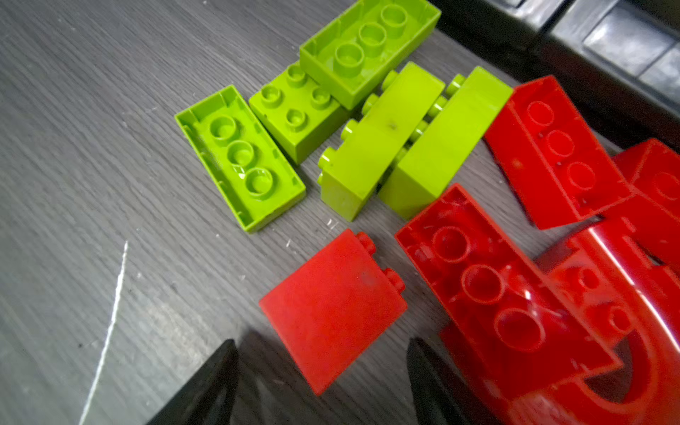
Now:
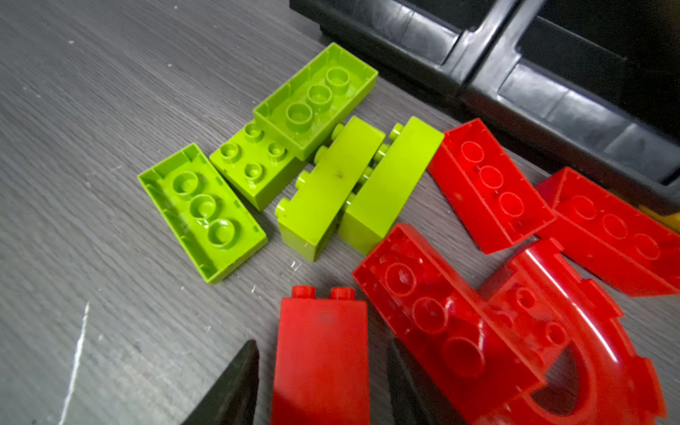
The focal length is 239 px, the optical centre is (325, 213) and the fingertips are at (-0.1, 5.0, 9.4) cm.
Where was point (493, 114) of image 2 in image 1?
[571, 71]
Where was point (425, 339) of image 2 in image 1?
[469, 311]
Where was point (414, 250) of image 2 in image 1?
[472, 213]
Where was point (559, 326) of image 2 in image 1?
[624, 311]
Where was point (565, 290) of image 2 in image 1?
[630, 276]
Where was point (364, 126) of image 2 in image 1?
[421, 74]
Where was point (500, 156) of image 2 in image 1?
[574, 121]
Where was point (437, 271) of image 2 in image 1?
[498, 237]
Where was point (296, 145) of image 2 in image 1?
[346, 89]
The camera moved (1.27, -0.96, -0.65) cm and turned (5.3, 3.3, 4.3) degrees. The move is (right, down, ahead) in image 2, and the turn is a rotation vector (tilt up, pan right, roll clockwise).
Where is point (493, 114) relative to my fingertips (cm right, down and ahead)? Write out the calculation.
Match in image 1: (571, 71)
Lens distortion: small
With the camera's turn undone = (571, 71) rotated by (-5.3, -3.3, -4.3) degrees = (524, 90)
Parallax in x = 524 − 493 = 31 px
Pixels from centre = 524 − 325 = 199 px
Depth = (focal length × move right − pixels from centre × move ahead) / parallax = (239 × 1.27 − 199 × (-0.65)) / 31 = (303.53 − (-129.35)) / 31 = 432.88 / 31 = 14.0 cm
Right of the camera ≈ 9.9 cm
Down from the camera ≈ -5.5 cm
From the fingertips = (right, down, depth) − fingertips = (9.9, -5.5, 14.0) − (-0.1, 5.0, 9.4) = (10.0, -10.5, 4.6) cm
Would the fingertips close on that exact spot? no
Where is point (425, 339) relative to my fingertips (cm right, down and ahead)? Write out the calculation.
Match in image 1: (469, 311)
Lens distortion: small
With the camera's turn undone = (469, 311) rotated by (-5.3, -3.3, -4.3) degrees = (464, 323)
Parallax in x = 464 − 425 = 39 px
Pixels from centre = 464 − 325 = 139 px
Depth = (focal length × move right − pixels from centre × move ahead) / parallax = (239 × 1.27 − 139 × (-0.65)) / 39 = (303.53 − (-90.35)) / 39 = 393.88 / 39 = 10.1 cm
Right of the camera ≈ 4.2 cm
Down from the camera ≈ 5.0 cm
From the fingertips = (right, down, depth) − fingertips = (4.2, 5.0, 10.1) − (-0.1, 5.0, 9.4) = (4.3, 0.0, 0.7) cm
Would the fingertips close on that exact spot? maybe
